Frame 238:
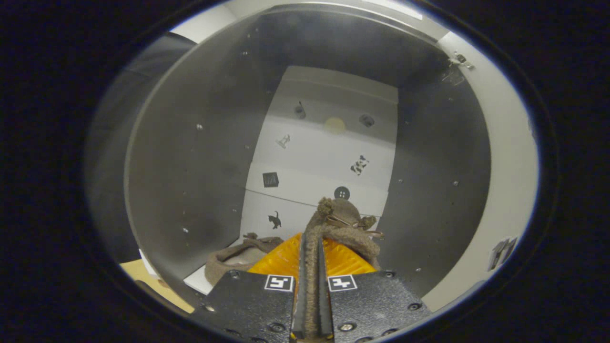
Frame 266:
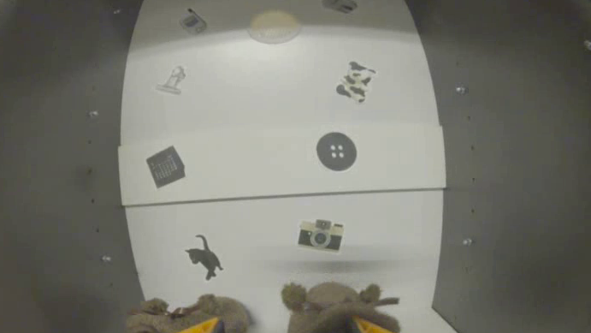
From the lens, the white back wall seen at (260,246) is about 24.2cm away.
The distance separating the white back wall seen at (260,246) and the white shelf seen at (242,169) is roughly 8.2cm.
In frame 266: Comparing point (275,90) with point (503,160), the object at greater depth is point (275,90).
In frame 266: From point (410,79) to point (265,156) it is 17.6cm.
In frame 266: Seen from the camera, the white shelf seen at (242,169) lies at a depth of 24.8cm.
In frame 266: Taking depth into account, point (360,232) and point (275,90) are 17.2cm apart.
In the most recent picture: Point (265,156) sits 24.9cm from the camera.
